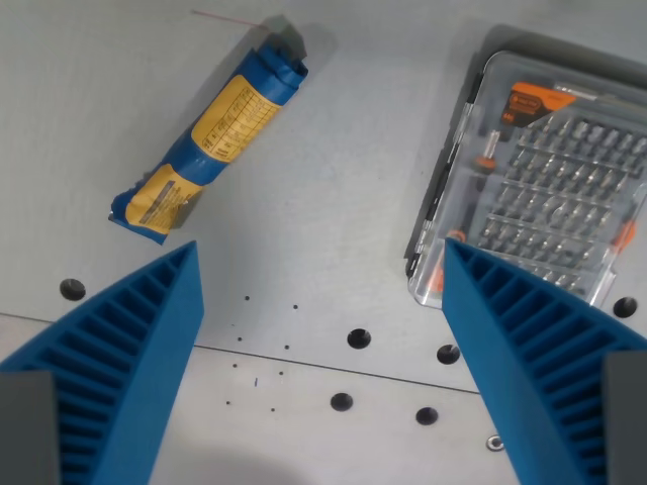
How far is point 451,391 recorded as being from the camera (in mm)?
494

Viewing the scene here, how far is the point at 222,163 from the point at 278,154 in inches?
1.75

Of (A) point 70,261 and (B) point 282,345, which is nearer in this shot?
(A) point 70,261

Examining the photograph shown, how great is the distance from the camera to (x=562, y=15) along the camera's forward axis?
1.203 ft

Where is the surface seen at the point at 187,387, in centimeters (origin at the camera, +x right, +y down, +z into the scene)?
(-11.1, 11.0, 48.7)

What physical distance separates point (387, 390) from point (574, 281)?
0.545 ft

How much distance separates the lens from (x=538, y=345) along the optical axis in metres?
0.111

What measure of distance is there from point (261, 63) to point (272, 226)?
0.393 ft

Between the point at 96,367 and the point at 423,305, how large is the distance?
1.142 ft

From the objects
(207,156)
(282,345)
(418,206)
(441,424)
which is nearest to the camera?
(207,156)

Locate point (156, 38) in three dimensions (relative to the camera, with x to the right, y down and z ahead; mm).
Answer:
(-102, -126, 369)

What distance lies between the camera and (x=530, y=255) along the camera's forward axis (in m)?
0.423

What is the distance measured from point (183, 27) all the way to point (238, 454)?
13.46 inches

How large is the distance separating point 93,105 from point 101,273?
0.122 meters

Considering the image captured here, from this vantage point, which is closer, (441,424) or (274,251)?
(274,251)

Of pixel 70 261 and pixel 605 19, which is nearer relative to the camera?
pixel 605 19

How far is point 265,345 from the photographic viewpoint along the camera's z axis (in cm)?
47.2

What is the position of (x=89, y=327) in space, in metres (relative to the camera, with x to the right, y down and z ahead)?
(-0.044, 0.015, 0.113)

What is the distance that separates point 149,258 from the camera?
1.434 feet

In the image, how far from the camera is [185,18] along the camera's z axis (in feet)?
1.194

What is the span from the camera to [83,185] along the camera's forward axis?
0.410 m

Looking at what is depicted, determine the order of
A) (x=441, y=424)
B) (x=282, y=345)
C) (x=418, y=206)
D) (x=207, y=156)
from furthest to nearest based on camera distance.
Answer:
(x=441, y=424) > (x=282, y=345) > (x=418, y=206) > (x=207, y=156)

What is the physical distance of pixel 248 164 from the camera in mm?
406
